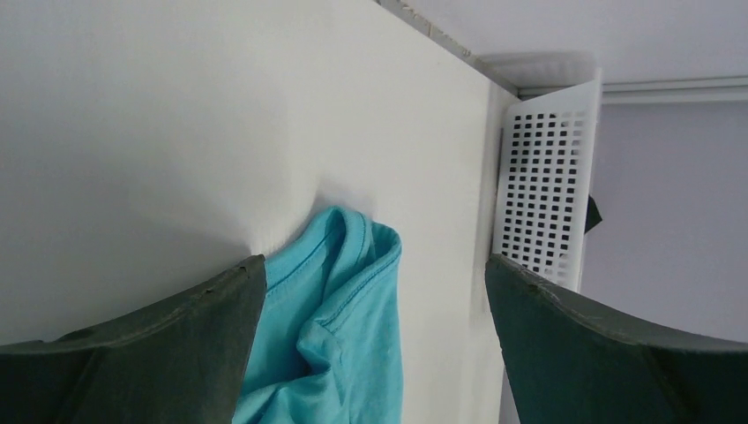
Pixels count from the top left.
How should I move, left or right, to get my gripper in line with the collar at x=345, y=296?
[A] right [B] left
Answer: B
